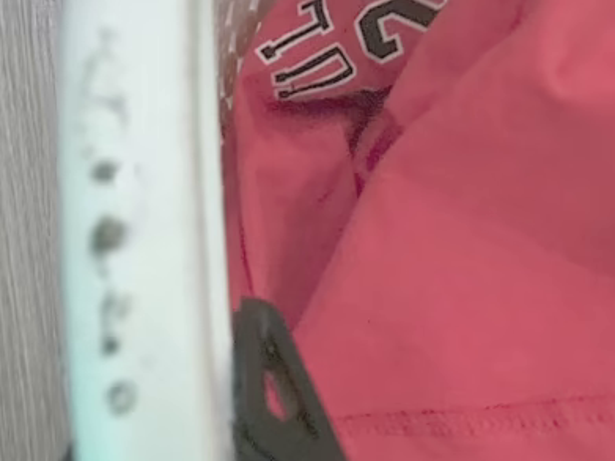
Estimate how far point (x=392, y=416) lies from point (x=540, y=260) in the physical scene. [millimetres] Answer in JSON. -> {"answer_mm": 42}
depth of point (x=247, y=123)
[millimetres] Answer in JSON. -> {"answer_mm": 174}
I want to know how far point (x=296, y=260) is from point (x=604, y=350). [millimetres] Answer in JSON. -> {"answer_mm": 65}
